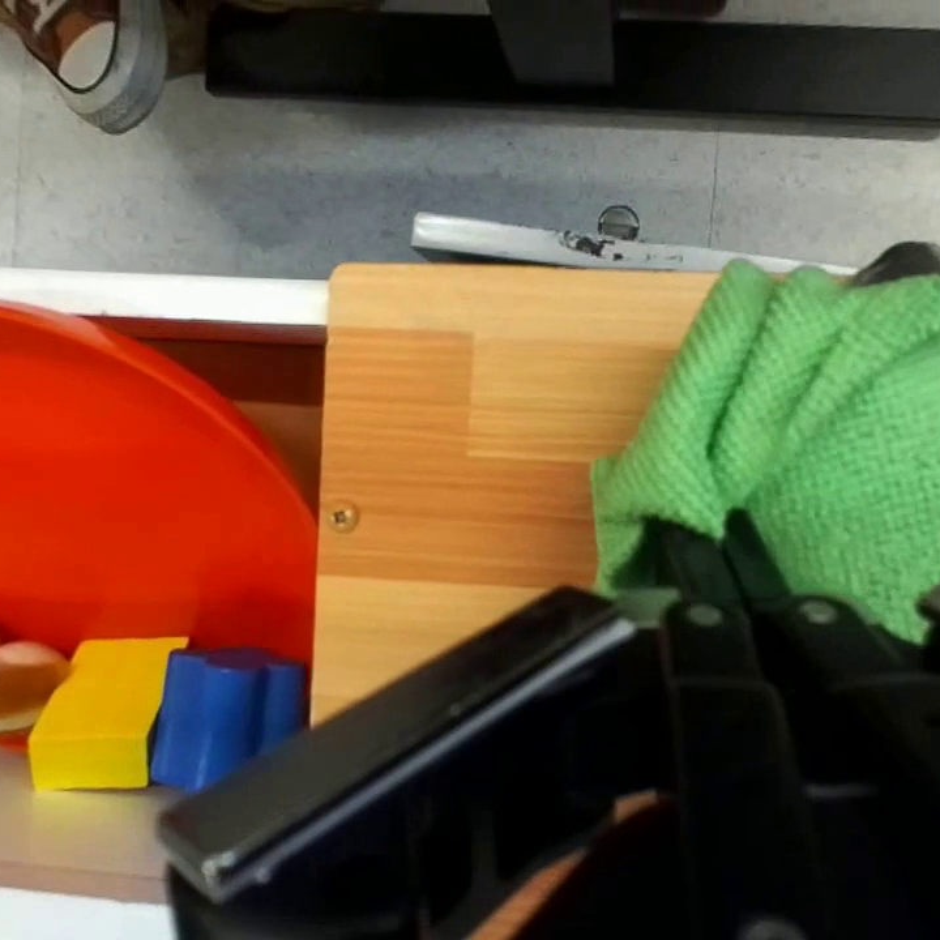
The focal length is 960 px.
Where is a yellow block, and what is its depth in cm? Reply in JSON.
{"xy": [88, 742], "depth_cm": 30.0}
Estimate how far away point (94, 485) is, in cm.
30.1
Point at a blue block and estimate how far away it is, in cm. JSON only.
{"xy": [233, 700], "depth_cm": 29.3}
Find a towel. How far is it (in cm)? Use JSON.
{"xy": [935, 441], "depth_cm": 17.1}
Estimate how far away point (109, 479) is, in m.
0.299
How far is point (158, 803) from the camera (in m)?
0.301
